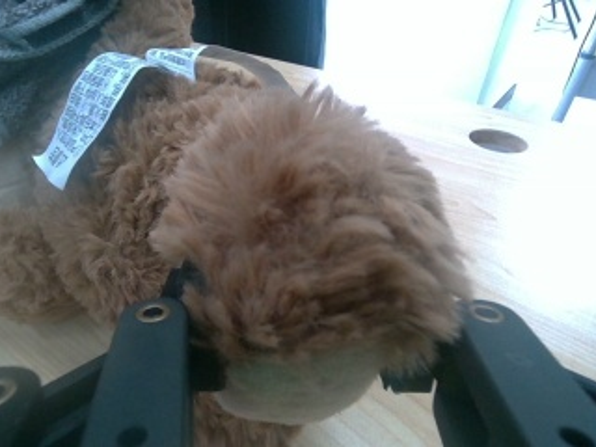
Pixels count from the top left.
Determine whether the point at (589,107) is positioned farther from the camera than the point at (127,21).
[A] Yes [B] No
[A]
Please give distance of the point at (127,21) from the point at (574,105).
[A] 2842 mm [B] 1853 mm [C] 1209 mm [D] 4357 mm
[B]
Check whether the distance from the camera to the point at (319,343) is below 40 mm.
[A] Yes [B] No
[B]
